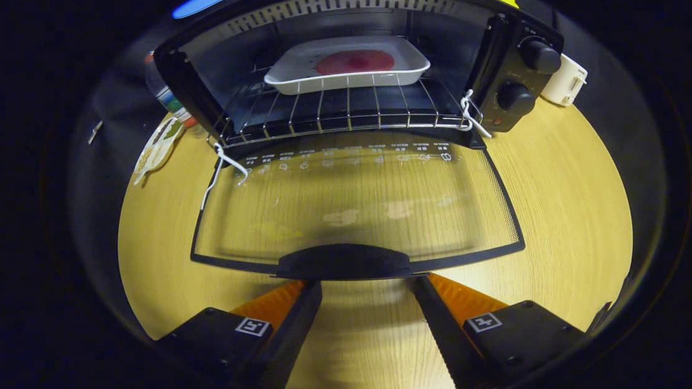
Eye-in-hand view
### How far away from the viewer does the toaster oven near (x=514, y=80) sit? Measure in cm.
It's roughly 10.2 cm from the lens.

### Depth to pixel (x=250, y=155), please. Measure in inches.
Approximately 8.1 in.

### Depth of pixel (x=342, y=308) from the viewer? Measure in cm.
Close to 14.6 cm.

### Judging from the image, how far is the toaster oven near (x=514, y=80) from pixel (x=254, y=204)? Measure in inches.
That's roughly 10.9 in.

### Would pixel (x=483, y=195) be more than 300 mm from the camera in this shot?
nope

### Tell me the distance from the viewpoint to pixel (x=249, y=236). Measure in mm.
I'd say 178 mm.

